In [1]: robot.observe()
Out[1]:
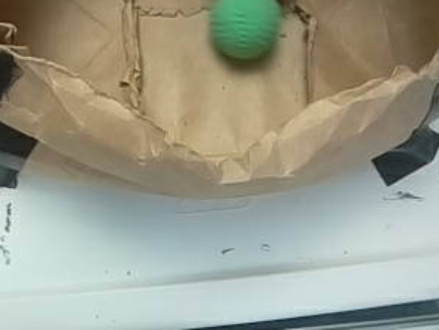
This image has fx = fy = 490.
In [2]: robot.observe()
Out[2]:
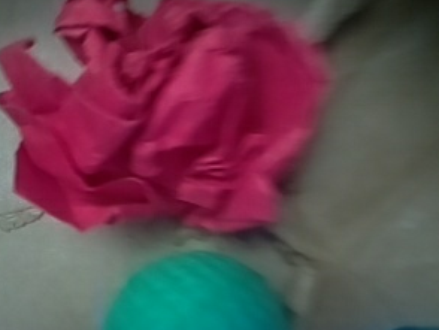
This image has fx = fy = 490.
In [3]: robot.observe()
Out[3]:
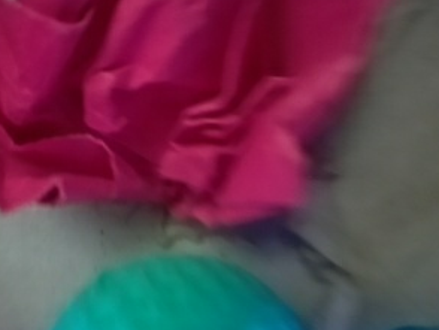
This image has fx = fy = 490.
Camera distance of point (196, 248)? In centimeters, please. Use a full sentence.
The picture puts point (196, 248) at a depth of 8.5 cm.
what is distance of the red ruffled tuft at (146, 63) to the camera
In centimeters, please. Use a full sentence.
The camera depth at the red ruffled tuft at (146, 63) is 5.4 cm.
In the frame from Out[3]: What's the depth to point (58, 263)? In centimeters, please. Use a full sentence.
Point (58, 263) sits 8.6 cm from the camera.
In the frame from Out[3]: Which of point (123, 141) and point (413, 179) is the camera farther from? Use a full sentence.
Of point (123, 141) and point (413, 179), the one farther from the camera is point (413, 179).
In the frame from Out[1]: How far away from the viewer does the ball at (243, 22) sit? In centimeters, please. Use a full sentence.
The ball at (243, 22) sits 28.1 cm from the camera.
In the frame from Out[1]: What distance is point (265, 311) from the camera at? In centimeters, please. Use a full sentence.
From where the picture was taken, point (265, 311) is about 27.7 cm away.
